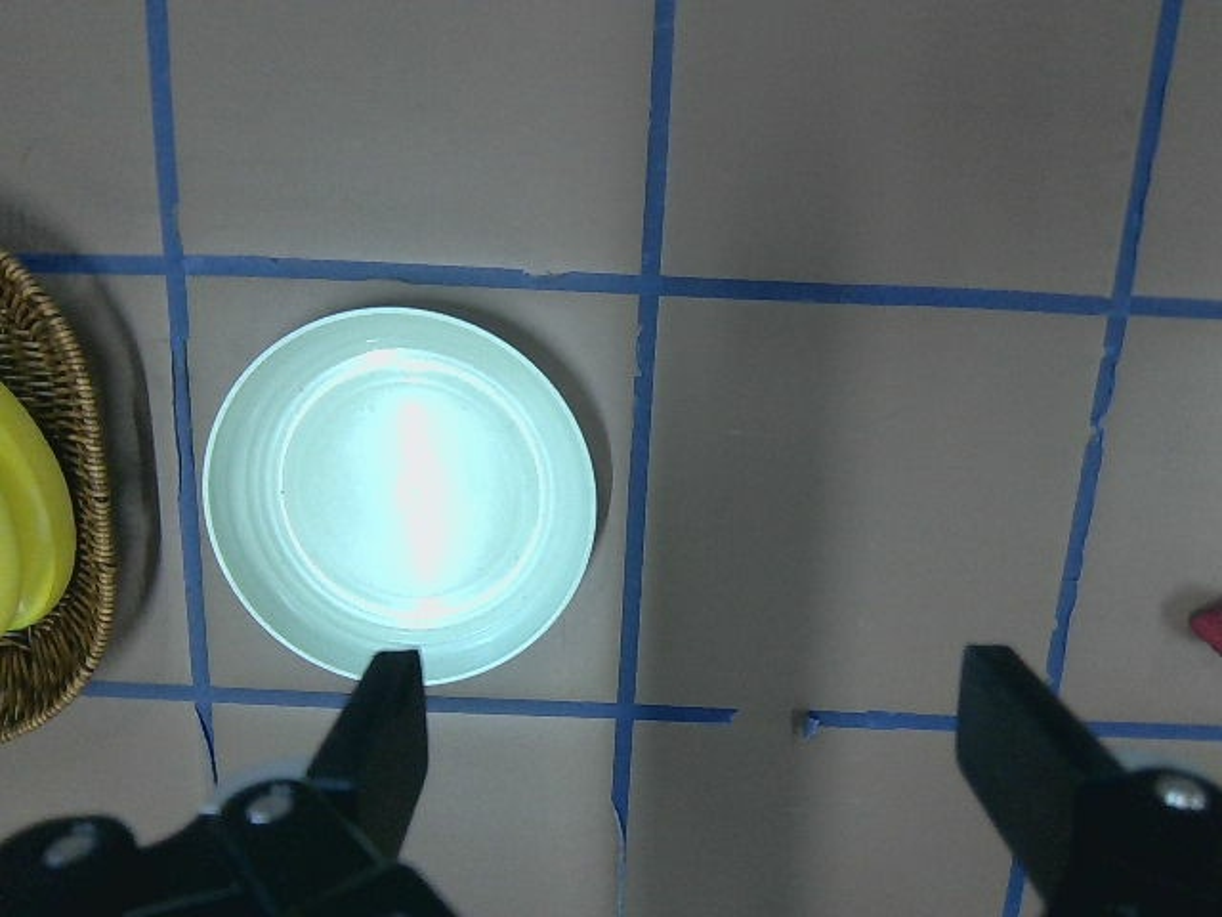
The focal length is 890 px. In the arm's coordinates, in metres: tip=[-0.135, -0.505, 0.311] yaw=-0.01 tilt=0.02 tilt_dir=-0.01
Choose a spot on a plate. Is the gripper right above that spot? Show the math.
Plate: pixel (401, 472)
Going straight down, the gripper lands at: (649, 407)
Error right in the picture: about -0.130 m
Error up in the picture: about -0.031 m
Picture right, in the arm's axes = (cos(yaw), sin(yaw)) = (cos(-0.01), sin(-0.01)) = (1.000, -0.010)
Picture up, in the arm's axes = (-sin(yaw), cos(yaw)) = (0.010, 1.000)
Move = error right * picture right + error up * picture up = -0.130 * (1.000, -0.010) + (-0.031) * (0.010, 1.000) = (-0.130, -0.030) m
New position = tip + move = (-0.135, -0.505) + (-0.130, -0.030) = (-0.265, -0.535) m
Length of the move = sqrt((-0.130)^2 + (-0.030)^2) = 0.133 m
Lined up (within 0.02 m)? 0.133 >= 0.02, so no
